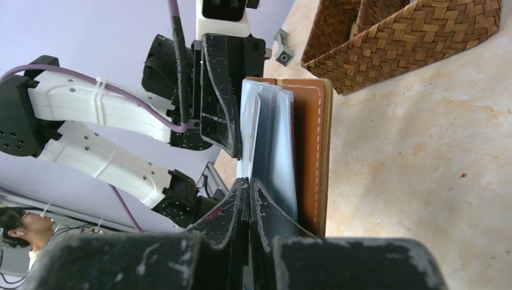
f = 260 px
how far sideways is the brown leather from the tool tip
Answer in inches. Round it. Tell me briefly.
Best guess: 1 inch right.
After a 0.9 inches push forward along its pointing axis, is the end effector still shy of the brown leather?
No.
